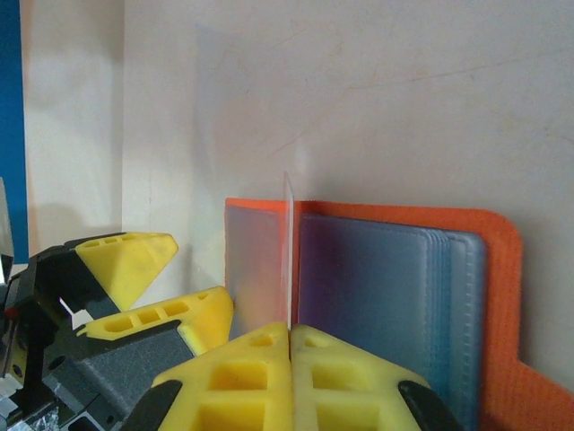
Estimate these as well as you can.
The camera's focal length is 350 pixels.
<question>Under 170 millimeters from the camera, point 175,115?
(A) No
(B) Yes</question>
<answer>A</answer>
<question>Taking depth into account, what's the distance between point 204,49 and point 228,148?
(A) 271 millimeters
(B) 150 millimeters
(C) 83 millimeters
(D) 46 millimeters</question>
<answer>C</answer>
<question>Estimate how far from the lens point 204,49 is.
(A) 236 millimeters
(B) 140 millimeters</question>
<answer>A</answer>
